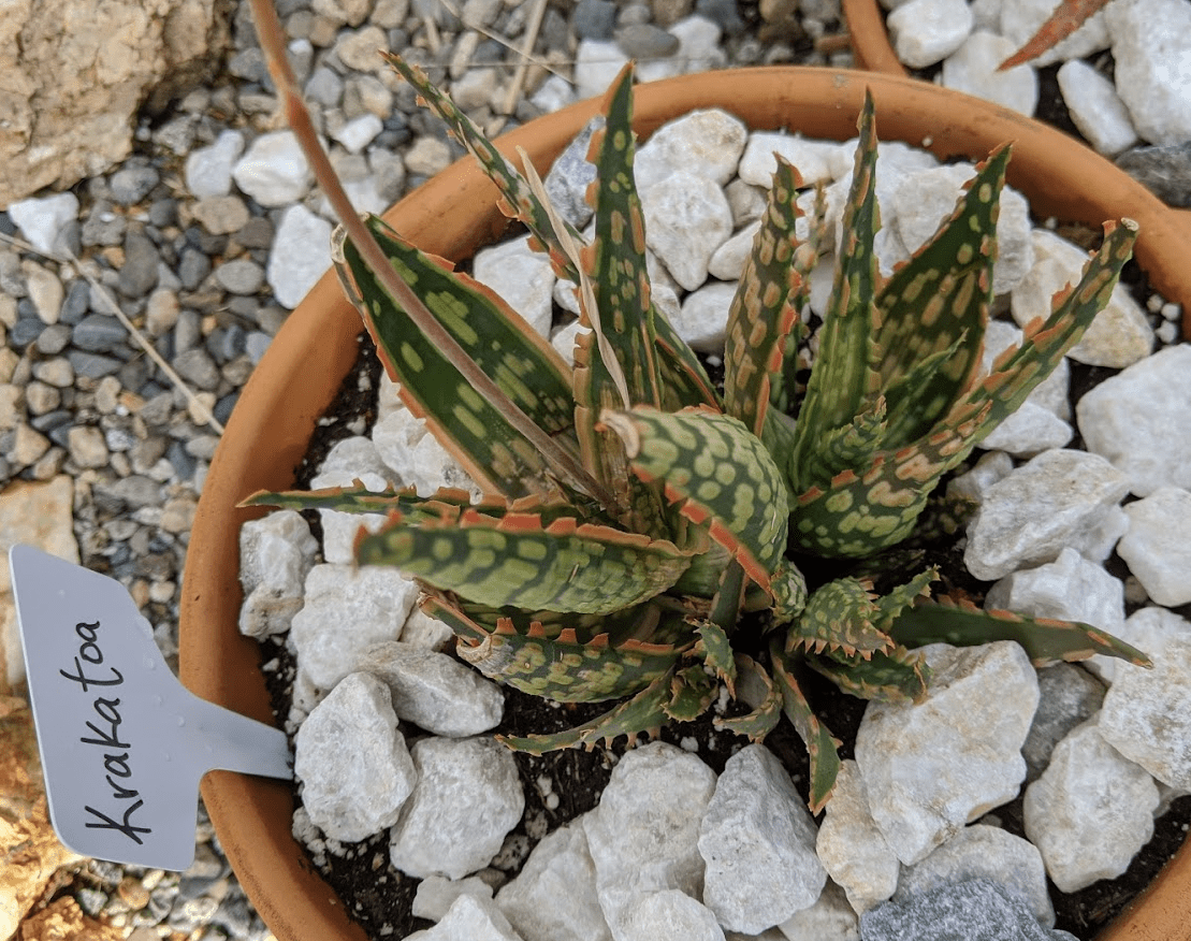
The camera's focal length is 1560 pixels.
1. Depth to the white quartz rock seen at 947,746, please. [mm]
308 millimetres
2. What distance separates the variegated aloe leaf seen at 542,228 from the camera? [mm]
279 millimetres
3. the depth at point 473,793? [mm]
335 millimetres
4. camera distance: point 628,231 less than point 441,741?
Yes
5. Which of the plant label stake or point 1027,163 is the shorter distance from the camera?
The plant label stake
